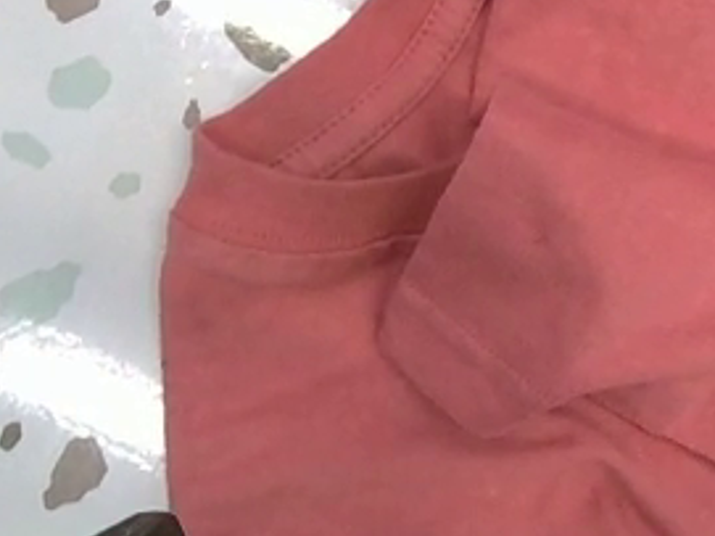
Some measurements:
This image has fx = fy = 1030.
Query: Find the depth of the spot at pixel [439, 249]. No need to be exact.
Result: Depth: 0.25 metres.
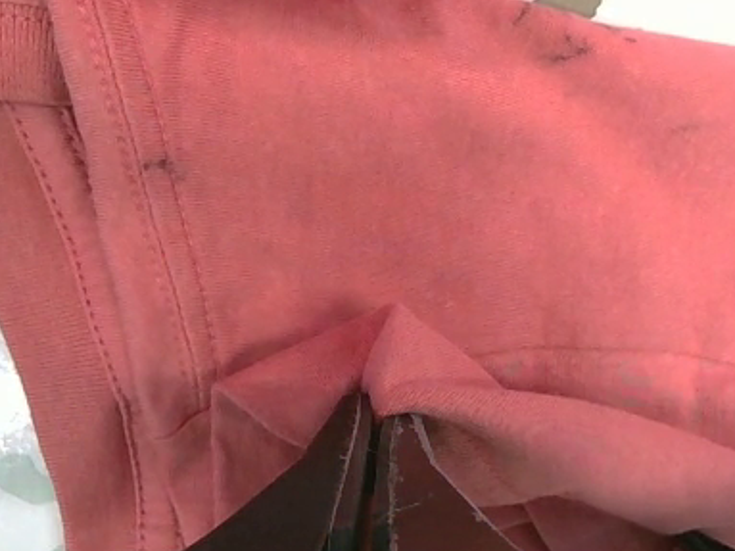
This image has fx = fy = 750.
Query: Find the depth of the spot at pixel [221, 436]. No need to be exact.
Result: Depth: 0.16 metres.
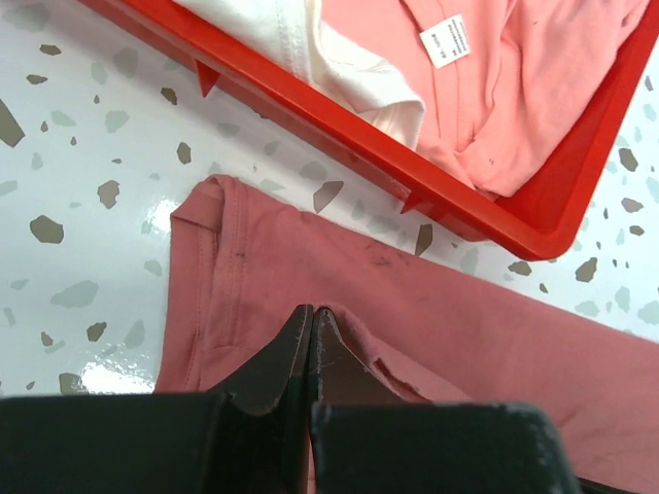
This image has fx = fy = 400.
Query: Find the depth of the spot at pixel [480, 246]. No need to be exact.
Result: Depth: 0.29 metres.
